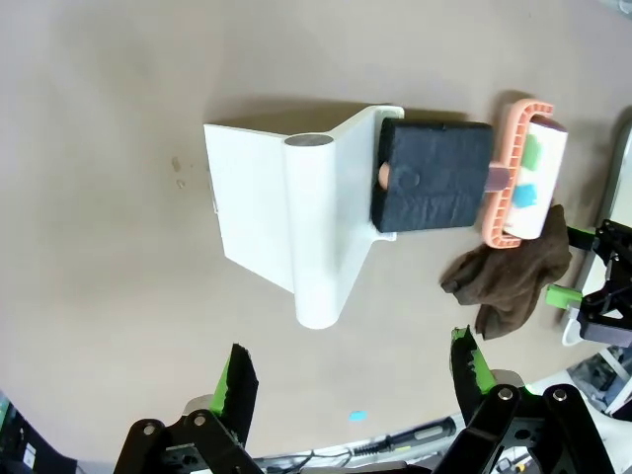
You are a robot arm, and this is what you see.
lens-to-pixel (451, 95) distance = 245 mm.
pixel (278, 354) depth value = 347 mm.
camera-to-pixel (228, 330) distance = 316 mm.
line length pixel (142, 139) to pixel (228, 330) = 184 mm.
